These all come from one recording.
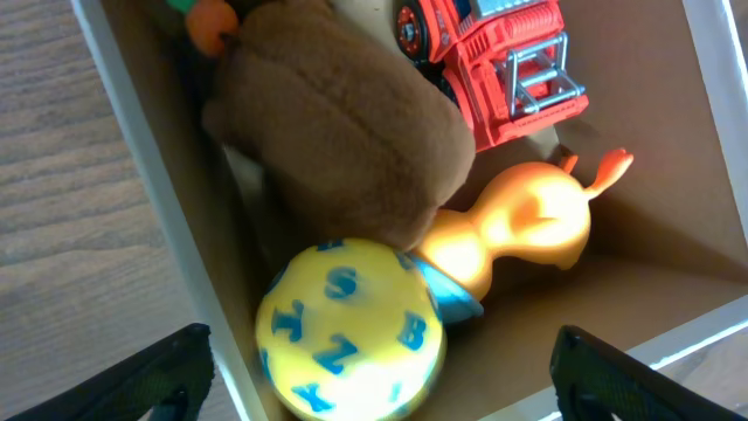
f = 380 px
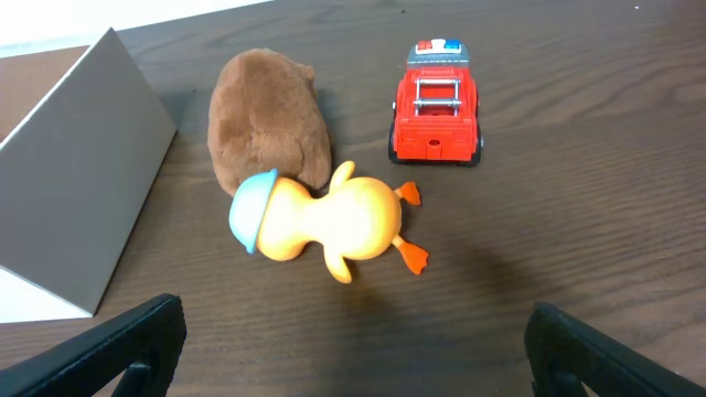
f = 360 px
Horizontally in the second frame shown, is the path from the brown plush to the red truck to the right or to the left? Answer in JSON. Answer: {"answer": "right"}
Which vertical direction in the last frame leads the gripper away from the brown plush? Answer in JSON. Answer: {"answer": "down"}
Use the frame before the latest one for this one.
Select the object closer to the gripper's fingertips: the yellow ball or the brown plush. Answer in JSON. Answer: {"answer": "yellow ball"}
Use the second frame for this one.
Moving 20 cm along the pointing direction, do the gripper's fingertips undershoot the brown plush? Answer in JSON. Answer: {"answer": false}
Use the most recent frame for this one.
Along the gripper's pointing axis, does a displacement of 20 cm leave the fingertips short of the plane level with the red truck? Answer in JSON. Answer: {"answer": false}
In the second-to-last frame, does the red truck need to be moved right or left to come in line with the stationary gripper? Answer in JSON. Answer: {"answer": "left"}
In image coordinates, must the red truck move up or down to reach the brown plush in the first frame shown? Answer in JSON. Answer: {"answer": "down"}
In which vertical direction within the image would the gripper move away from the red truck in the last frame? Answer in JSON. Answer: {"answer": "down"}
